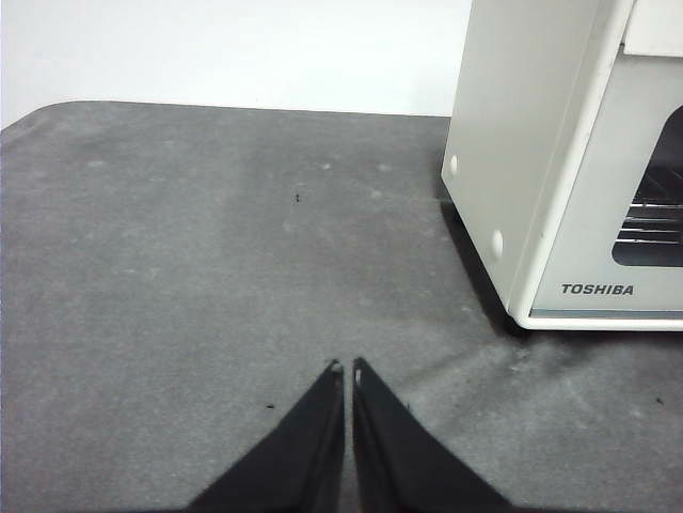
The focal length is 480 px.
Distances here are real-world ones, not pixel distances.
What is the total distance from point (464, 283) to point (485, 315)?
0.120 feet

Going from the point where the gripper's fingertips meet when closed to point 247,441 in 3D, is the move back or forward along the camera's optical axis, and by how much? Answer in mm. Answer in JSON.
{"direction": "forward", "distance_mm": 112}

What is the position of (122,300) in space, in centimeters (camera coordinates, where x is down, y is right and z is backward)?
(2.9, -14.8, -31.7)

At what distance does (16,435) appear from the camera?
0.232m

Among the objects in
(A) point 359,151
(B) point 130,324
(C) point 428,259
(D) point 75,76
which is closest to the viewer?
(B) point 130,324

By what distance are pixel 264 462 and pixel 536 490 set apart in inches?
7.58

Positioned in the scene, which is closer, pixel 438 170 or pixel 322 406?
pixel 322 406

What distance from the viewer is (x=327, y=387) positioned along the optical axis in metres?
0.103

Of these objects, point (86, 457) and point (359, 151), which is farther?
point (359, 151)

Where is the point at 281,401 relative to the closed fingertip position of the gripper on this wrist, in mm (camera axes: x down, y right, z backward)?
(47, -37, -134)

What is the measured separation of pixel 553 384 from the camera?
0.278 m

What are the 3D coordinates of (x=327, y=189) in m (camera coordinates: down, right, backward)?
(-0.066, -0.022, -0.476)

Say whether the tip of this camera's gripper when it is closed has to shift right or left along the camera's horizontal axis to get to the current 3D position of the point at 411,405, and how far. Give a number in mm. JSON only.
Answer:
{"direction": "right", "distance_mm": 32}

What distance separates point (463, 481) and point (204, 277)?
299 mm

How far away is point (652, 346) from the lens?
310 mm

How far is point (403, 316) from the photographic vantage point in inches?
12.59

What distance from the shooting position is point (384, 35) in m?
0.633

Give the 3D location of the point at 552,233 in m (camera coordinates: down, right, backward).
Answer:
(-0.012, 0.103, -0.246)

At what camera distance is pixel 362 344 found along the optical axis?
29.6 cm

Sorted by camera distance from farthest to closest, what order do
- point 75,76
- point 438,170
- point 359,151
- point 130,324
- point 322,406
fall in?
point 75,76 > point 359,151 > point 438,170 > point 130,324 > point 322,406

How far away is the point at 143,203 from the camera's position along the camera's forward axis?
1.408ft

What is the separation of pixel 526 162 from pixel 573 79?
54mm

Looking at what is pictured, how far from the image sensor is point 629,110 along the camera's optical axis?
211 millimetres

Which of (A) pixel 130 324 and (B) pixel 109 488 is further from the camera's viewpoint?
(A) pixel 130 324

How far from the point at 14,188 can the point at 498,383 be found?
44.1 cm

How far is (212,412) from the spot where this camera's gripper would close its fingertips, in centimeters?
15.2

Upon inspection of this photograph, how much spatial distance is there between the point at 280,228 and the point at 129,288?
128mm
